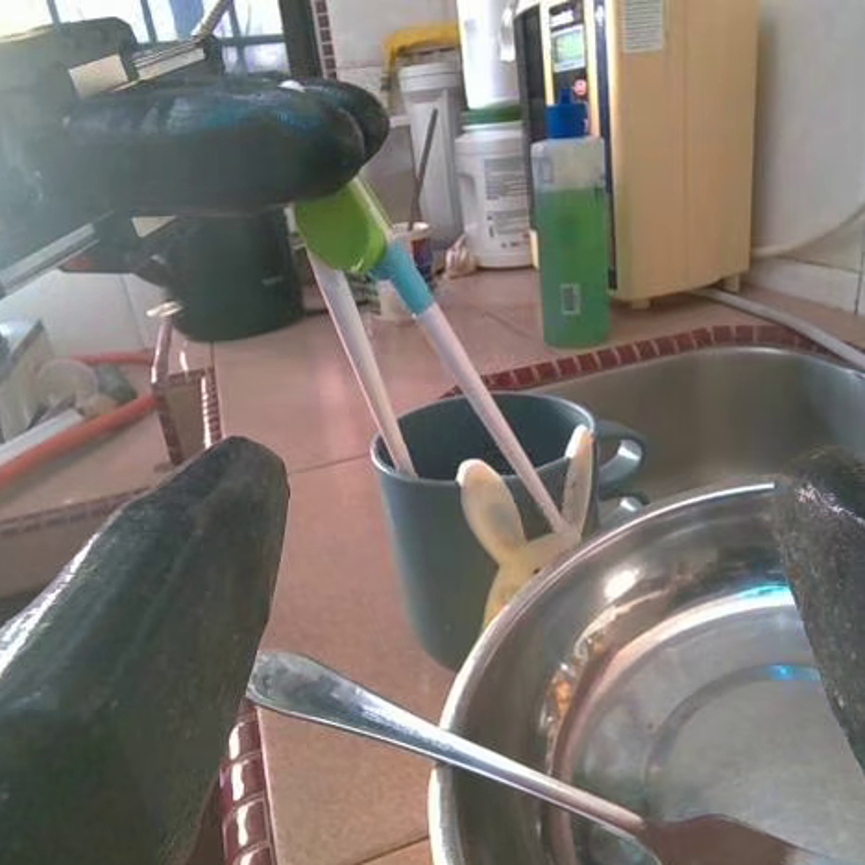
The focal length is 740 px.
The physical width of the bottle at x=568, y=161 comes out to 2.4 inches.
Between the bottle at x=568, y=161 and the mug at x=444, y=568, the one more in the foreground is the mug.
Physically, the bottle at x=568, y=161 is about 8.2 inches in length.
